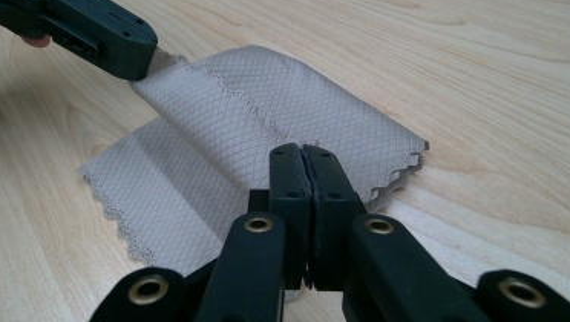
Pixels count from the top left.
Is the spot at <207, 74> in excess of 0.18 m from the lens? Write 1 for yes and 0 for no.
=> 0
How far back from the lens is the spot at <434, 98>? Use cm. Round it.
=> 18 cm.
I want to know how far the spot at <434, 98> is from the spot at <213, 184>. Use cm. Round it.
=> The distance is about 13 cm.
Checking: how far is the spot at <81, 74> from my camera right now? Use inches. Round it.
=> Maybe 9 in.
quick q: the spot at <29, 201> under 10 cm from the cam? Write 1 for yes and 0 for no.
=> 0
